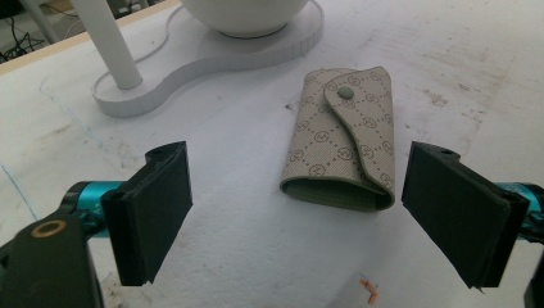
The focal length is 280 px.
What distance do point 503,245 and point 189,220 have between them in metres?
0.14

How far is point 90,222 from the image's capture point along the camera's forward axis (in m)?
0.07

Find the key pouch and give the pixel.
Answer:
(344, 145)

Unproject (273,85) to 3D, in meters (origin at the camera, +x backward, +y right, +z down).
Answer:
(-0.240, 0.001, -0.059)

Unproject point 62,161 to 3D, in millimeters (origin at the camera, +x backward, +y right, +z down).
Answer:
(-192, -146, 5)

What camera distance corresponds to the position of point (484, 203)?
69 mm

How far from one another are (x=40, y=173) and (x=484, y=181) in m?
0.24

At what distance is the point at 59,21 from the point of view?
181.0cm

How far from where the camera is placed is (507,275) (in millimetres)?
134

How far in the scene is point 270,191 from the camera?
0.17 metres

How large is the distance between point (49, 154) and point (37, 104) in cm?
7.1

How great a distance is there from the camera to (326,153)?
153 millimetres

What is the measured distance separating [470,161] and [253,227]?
0.473 ft

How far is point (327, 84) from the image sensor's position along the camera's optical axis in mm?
182

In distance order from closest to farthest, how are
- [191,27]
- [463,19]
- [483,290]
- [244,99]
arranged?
[483,290] → [244,99] → [191,27] → [463,19]

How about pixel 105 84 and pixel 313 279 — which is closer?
pixel 313 279

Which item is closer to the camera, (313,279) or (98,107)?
(313,279)

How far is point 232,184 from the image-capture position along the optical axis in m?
0.17
